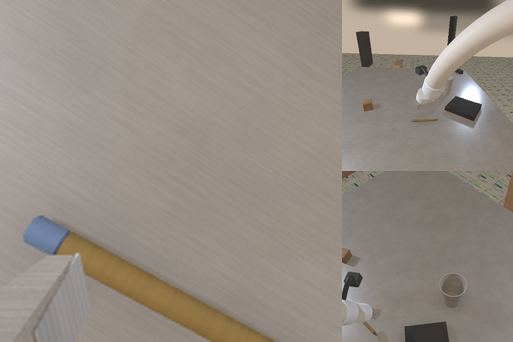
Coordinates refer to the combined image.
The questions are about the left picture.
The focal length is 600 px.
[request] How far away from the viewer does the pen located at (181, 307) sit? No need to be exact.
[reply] 201 millimetres
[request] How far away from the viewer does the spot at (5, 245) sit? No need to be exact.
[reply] 216 millimetres
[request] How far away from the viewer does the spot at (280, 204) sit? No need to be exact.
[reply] 212 millimetres
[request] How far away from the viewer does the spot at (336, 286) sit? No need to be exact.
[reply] 209 millimetres
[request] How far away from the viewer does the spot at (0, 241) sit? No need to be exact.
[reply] 216 millimetres
